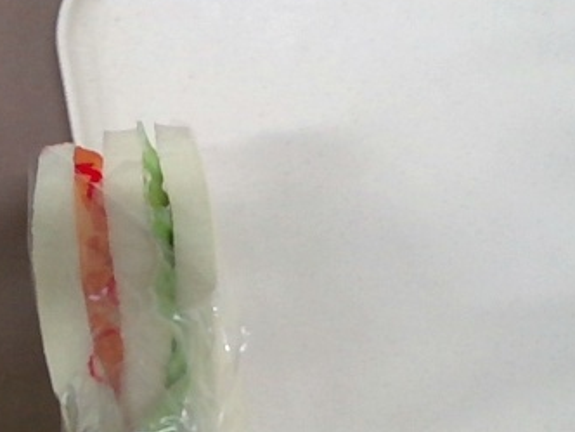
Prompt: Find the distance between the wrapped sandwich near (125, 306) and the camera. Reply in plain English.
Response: The wrapped sandwich near (125, 306) sits about 14.3 cm away.

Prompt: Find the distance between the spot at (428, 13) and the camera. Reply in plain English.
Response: The spot at (428, 13) sits about 27.4 cm away.

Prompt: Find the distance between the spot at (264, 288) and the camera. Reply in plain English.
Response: The spot at (264, 288) sits about 28.7 cm away.

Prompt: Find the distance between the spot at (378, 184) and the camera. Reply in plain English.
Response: The spot at (378, 184) sits about 28.5 cm away.

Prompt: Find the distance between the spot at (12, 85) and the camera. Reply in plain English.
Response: The spot at (12, 85) sits about 26.0 cm away.

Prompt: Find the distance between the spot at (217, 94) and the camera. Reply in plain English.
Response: The spot at (217, 94) sits about 26.8 cm away.

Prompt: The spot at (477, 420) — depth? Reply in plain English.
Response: Around 31.5 cm.

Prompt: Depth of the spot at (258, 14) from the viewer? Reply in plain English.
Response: 26.5 cm, roughly.

